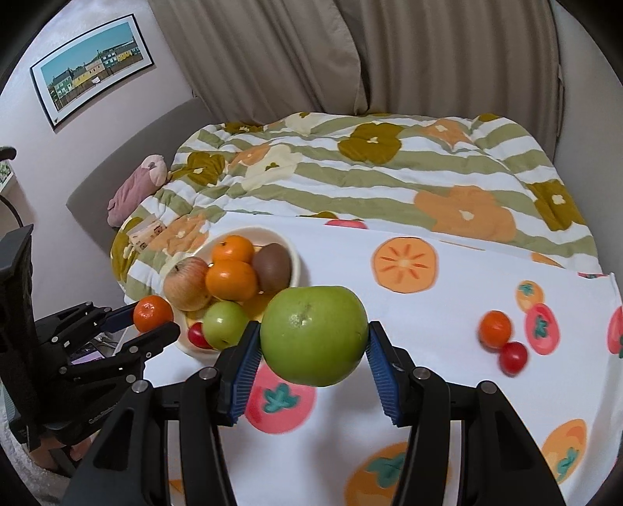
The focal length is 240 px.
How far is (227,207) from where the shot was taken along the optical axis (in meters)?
0.831

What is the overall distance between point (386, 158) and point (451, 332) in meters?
0.663

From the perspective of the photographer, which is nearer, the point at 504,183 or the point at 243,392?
the point at 243,392

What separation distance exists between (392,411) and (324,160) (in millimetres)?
858

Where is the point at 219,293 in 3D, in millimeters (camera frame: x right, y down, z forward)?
(-100, 30, 244)

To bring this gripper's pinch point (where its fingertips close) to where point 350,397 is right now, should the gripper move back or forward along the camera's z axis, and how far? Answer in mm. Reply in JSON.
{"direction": "forward", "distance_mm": 70}

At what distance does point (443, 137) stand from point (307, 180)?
560 mm

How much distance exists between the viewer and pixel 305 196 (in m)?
0.729

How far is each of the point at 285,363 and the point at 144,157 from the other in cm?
138.1

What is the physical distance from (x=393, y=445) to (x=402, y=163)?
734mm

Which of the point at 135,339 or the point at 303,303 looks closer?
the point at 303,303

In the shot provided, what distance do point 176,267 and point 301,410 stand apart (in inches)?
9.11

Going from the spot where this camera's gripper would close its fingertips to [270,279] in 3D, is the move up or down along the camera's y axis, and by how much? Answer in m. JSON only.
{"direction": "up", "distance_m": 0.021}

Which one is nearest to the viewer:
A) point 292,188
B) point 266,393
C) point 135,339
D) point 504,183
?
point 135,339

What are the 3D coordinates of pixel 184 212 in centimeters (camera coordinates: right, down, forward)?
(-53.3, -22.5, 88.0)

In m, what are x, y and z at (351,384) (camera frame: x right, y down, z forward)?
(0.037, 0.113, 0.207)

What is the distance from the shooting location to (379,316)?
242 millimetres

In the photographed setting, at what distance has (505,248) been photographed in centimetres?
25.2

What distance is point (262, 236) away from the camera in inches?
13.05

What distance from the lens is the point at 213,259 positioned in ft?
0.975

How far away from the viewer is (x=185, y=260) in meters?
0.280

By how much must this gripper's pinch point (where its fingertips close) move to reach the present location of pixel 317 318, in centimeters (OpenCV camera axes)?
(0.1, -1.5, -3.2)

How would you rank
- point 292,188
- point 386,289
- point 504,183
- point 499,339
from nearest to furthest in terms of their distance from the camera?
1. point 499,339
2. point 386,289
3. point 504,183
4. point 292,188

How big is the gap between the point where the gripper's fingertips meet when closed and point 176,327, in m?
0.119

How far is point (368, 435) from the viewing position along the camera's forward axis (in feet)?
0.562

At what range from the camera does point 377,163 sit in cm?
72.7

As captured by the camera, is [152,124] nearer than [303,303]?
No
